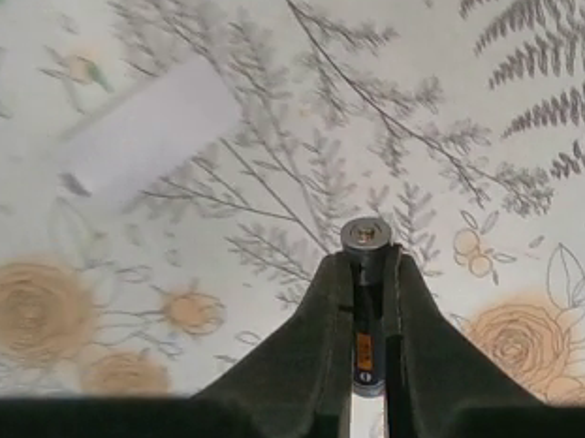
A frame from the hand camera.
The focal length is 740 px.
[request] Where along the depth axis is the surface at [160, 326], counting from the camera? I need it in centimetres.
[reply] ~27.0 cm
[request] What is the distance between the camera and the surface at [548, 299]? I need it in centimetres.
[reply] ~26.3 cm
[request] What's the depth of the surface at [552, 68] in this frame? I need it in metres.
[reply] ~0.235 m
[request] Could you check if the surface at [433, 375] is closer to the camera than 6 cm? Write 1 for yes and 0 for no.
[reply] 0
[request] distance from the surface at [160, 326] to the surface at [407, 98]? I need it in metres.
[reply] ~0.118 m
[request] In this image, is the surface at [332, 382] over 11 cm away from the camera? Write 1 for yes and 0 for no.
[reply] 0
